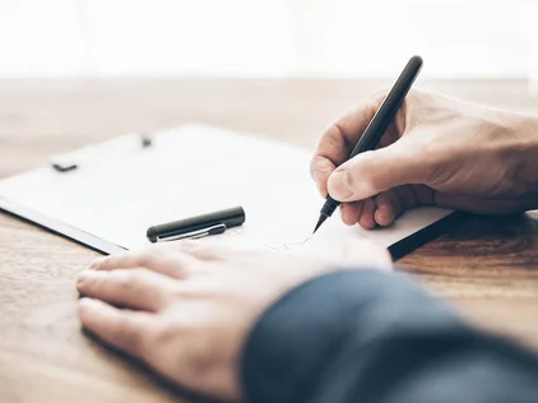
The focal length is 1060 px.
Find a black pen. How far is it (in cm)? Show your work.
Location: (379, 124)
Endpoints: (312, 231), (418, 56)
Apparent size = √((418 - 312)² + (231 - 56)²) = 205 px
True size ≈ 12.1 cm
Distance = focal length × true size / apparent size = 1060 × 12.1 / 205 = 62.6 cm
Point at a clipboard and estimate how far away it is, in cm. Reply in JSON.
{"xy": [186, 189], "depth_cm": 64.8}
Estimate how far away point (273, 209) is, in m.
0.62
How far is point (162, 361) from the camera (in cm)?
46.4
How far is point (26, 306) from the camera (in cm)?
52.2
